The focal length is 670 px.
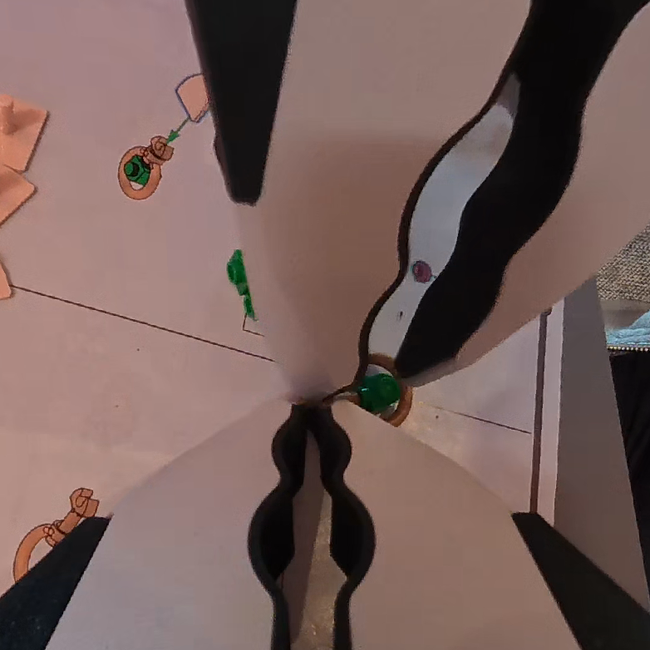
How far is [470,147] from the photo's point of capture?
0.190m

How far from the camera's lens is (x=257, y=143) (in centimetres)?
8.6

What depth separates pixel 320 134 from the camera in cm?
8.7

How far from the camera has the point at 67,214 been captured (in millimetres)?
145

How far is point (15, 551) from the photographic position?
0.375ft

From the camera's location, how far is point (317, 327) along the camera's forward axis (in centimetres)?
11.1

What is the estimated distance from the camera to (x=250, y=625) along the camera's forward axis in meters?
0.073

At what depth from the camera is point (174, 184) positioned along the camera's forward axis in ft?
0.518
